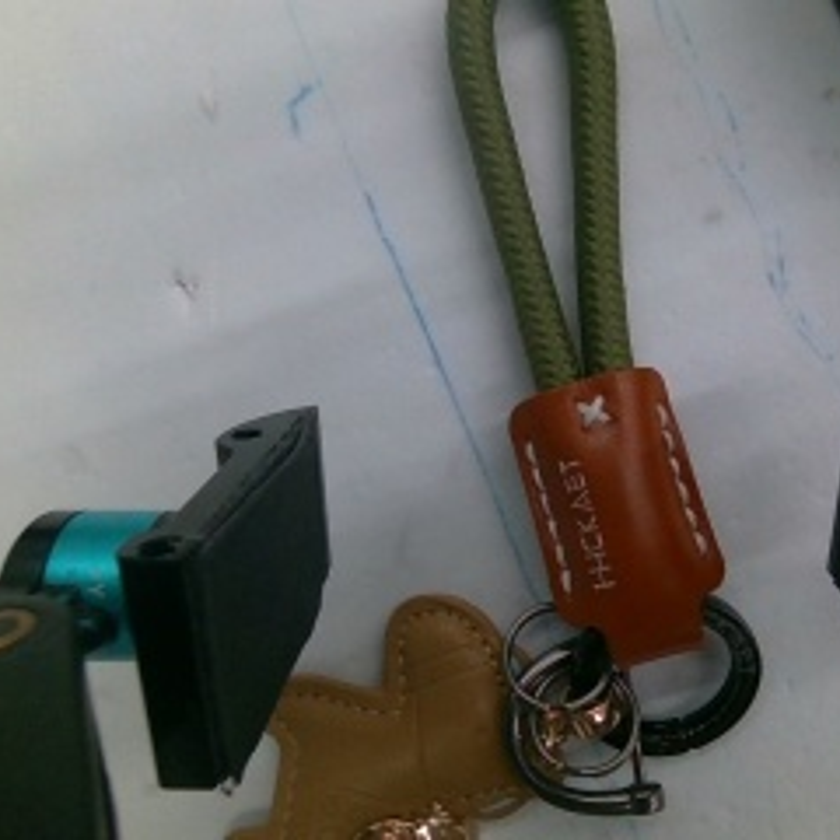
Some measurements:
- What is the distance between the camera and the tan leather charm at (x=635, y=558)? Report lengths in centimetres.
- 10.3cm
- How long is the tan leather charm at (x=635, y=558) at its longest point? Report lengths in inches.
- 1.5in
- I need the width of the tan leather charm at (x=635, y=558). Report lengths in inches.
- 0.9in
